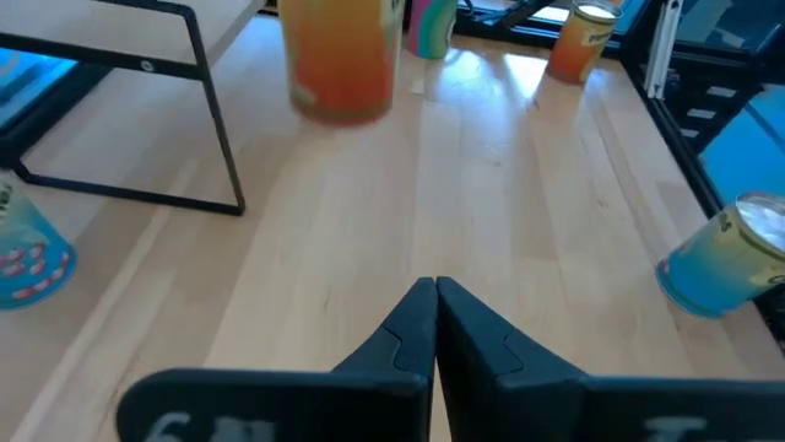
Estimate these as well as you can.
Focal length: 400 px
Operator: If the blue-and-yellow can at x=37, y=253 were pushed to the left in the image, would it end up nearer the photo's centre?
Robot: no
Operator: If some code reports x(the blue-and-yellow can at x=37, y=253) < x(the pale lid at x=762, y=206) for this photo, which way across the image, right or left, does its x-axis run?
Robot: right
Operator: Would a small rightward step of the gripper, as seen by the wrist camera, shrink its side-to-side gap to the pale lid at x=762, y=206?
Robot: yes
